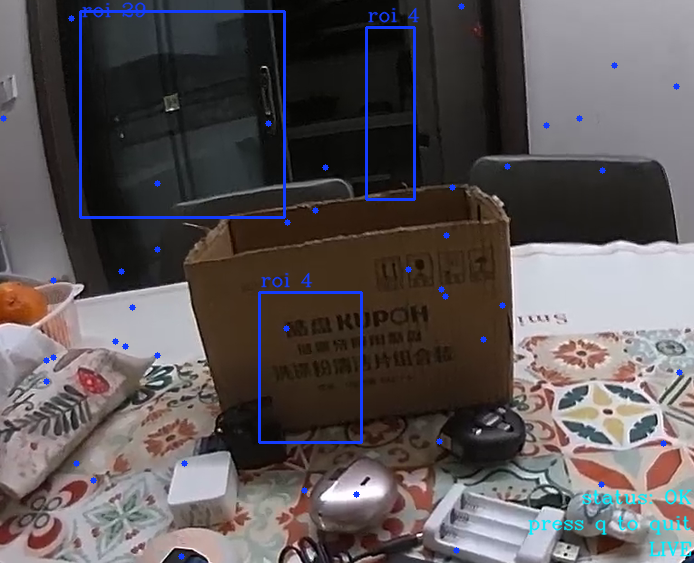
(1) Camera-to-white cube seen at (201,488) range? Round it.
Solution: 35 cm
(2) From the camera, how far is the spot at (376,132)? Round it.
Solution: 185 cm
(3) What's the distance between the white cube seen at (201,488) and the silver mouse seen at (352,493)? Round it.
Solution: 11 cm
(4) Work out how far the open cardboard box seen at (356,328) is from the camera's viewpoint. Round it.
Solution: 39 cm
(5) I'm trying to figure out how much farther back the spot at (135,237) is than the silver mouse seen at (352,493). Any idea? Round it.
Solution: 160 cm
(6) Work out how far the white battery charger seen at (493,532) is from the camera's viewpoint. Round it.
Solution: 29 cm
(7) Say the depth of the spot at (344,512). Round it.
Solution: 30 cm
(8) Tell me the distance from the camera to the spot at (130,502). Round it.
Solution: 38 cm
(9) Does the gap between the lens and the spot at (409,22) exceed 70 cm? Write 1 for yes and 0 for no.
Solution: 1
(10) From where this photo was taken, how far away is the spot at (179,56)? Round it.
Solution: 166 cm
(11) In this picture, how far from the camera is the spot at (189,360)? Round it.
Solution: 60 cm
